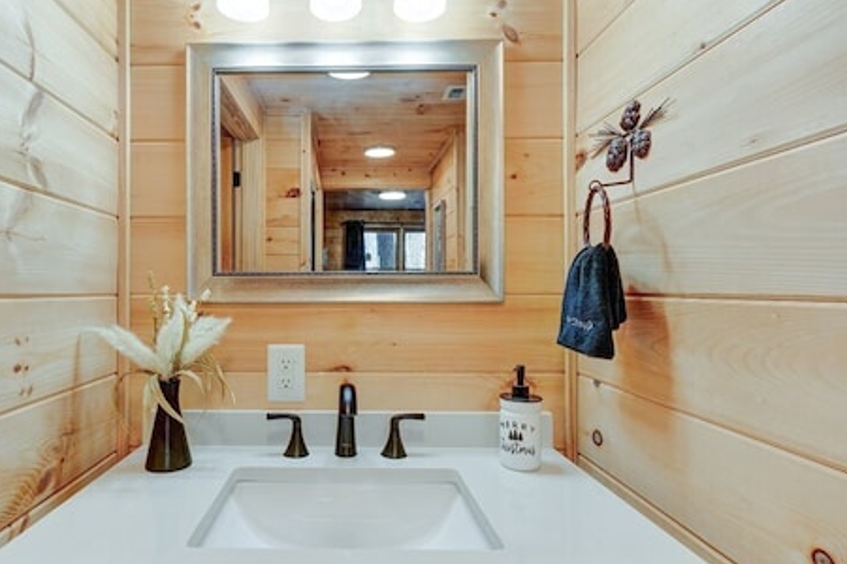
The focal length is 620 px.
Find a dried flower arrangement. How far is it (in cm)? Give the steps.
Pixel: (172, 346)
Edges: (151, 412), (185, 296)
Apparent size = √((185 − 151)² + (412 − 296)²) = 121 px
Real size ≈ 21.5 cm
Distance = focal length × real size ÷ apparent size = 620 × 21.5 ÷ 121 = 110.2 cm
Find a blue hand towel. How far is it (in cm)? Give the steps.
Pixel: (591, 303)
Edges: (586, 354), (597, 245)
Apparent size = √((597 − 586)² + (354 − 245)²) = 110 px
Real size ≈ 17.7 cm
Distance = focal length × real size ÷ apparent size = 620 × 17.7 ÷ 110 = 99.8 cm
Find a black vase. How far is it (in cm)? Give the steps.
Pixel: (168, 435)
Edges: (166, 470), (170, 378)
Apparent size = √((170 − 166)² + (470 − 378)²) = 92 px
Real size ≈ 16.4 cm
Distance = focal length × real size ÷ apparent size = 620 × 16.4 ÷ 92 = 110.5 cm
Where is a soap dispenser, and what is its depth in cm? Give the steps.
Pixel: (520, 425)
Edges: (520, 365), (522, 470)
Apparent size = √((522 − 520)² + (470 − 365)²) = 105 px
Real size ≈ 18.7 cm
Distance = focal length × real size ÷ apparent size = 620 × 18.7 ÷ 105 = 110.4 cm
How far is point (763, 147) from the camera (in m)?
0.768
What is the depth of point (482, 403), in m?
1.232
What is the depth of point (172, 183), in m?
1.261
